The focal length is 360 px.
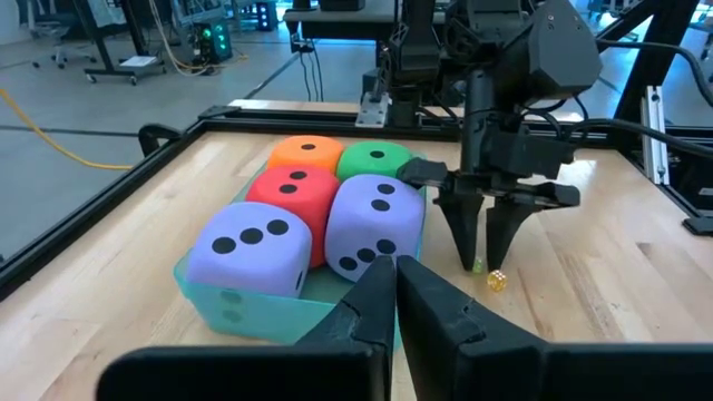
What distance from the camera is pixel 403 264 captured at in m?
0.10

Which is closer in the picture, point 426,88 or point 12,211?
point 426,88

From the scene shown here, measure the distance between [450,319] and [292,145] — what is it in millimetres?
380

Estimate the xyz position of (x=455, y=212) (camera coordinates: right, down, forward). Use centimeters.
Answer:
(9.2, 0.8, 34.7)

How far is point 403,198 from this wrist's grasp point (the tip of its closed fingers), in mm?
220

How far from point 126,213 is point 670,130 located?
83.1cm

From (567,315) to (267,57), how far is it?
4.92 meters

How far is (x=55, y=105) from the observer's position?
10.811ft

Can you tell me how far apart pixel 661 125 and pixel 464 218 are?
409 mm

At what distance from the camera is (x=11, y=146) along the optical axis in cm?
255.9

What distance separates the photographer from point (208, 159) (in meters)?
0.57

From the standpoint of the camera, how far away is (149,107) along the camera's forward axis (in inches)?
125.61

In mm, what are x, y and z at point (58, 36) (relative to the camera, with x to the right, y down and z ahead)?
(-3864, -2159, 4585)

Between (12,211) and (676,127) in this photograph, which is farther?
(12,211)

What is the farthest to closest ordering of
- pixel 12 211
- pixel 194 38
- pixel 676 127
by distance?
pixel 194 38 → pixel 12 211 → pixel 676 127

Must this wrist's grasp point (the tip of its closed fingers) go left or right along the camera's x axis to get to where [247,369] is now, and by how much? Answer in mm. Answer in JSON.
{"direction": "left", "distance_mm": 21}

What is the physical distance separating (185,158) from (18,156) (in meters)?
2.76

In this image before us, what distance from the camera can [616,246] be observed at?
394 millimetres

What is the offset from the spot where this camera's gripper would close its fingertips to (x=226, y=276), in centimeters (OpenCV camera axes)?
(-10.6, 3.3, 15.1)

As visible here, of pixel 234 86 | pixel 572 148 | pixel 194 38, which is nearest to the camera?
pixel 572 148

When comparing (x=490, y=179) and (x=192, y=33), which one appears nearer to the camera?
(x=490, y=179)

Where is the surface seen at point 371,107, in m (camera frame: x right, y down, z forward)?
(0.023, -0.186, 0.694)

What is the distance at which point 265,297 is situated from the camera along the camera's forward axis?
25.6cm

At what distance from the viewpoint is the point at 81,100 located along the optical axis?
3.38 meters

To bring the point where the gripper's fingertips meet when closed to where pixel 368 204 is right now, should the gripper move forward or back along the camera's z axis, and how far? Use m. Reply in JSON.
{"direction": "forward", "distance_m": 0.207}

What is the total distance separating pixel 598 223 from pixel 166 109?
135.39 inches

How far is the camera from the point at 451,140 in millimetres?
624
